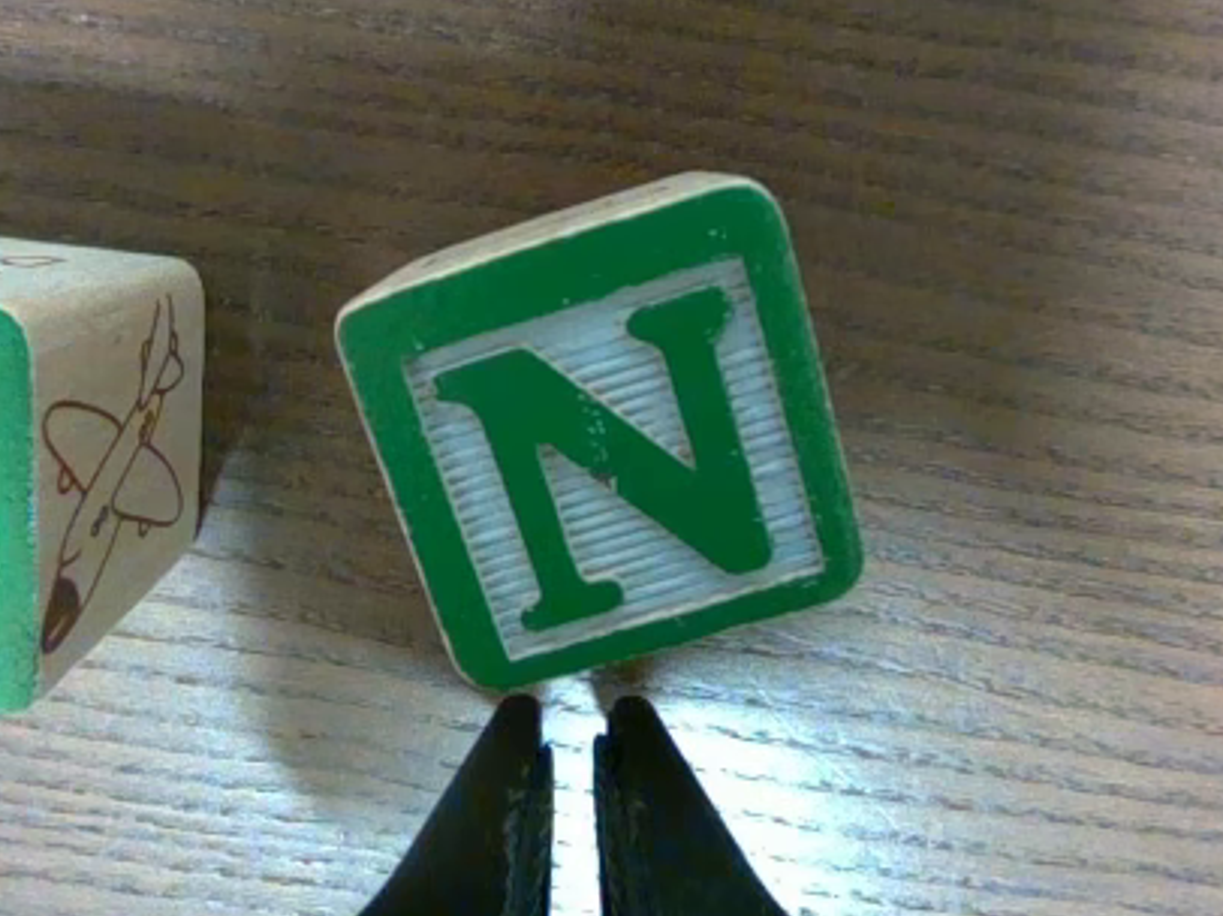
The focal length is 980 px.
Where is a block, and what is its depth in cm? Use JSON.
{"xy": [579, 360], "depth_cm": 6.4}
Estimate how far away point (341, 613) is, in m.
0.102
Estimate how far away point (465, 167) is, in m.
0.091
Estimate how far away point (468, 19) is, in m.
0.088
